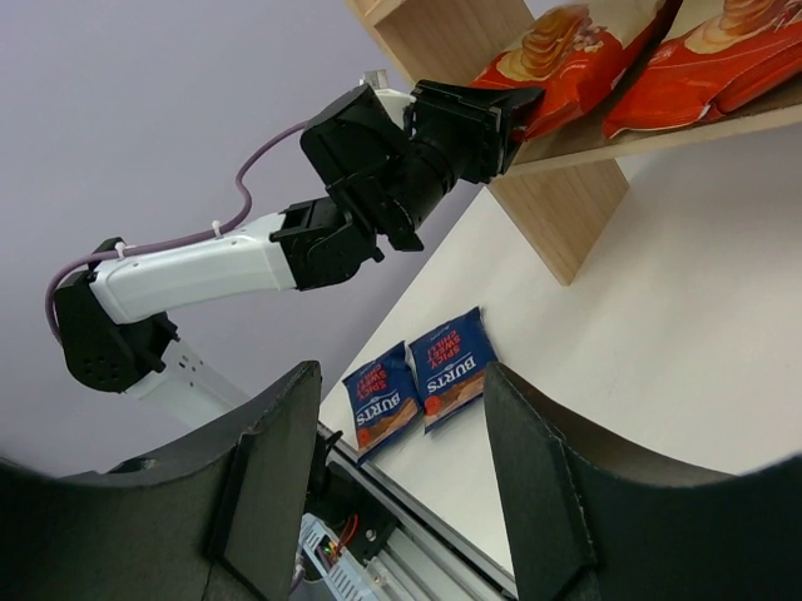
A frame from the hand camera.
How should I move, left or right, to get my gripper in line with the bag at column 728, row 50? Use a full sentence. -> Compared with the jaws, the bag at column 728, row 50 is off to the right.
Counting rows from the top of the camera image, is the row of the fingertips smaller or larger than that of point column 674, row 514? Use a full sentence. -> The row number is smaller for the fingertips.
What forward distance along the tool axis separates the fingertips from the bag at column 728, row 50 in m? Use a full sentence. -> Along the gripper's pointing direction, the bag at column 728, row 50 lies ahead of the fingertips by 0.299 m.
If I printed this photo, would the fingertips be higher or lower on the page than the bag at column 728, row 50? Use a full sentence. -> The fingertips are lower in the photo.
